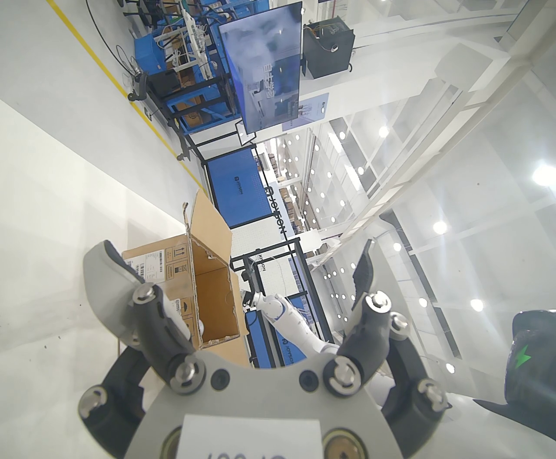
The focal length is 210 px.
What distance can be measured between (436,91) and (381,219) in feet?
14.07

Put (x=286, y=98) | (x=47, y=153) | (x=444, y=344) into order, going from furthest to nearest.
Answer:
(x=444, y=344) > (x=286, y=98) > (x=47, y=153)

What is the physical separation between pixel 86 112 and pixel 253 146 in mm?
3090

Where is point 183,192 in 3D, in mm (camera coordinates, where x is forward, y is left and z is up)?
(2718, 1082, 538)

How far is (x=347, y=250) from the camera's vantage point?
7614mm

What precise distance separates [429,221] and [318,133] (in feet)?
14.76

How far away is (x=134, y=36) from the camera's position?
253.8 centimetres

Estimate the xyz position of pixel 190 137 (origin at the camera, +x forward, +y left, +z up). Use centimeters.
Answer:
(355.8, 129.9, 166.5)

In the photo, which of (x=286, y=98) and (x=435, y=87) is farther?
(x=435, y=87)

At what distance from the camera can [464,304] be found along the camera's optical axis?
6.00 meters

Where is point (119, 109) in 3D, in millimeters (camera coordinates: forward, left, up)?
(1755, 1295, 1091)

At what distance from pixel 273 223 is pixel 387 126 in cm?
440.3

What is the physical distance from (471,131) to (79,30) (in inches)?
288.31

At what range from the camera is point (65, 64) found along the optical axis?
1.22m

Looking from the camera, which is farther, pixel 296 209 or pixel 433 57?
pixel 296 209

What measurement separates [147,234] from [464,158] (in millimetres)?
7236

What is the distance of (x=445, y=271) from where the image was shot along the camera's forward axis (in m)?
6.39

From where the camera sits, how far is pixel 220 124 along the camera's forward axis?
3.50 metres

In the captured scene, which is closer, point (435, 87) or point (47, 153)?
point (47, 153)

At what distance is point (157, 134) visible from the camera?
2445 mm

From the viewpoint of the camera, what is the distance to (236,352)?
0.52 meters

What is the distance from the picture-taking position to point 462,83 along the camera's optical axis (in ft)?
12.04

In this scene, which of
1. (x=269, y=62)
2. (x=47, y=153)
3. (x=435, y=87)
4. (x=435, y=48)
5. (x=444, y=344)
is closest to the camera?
(x=47, y=153)
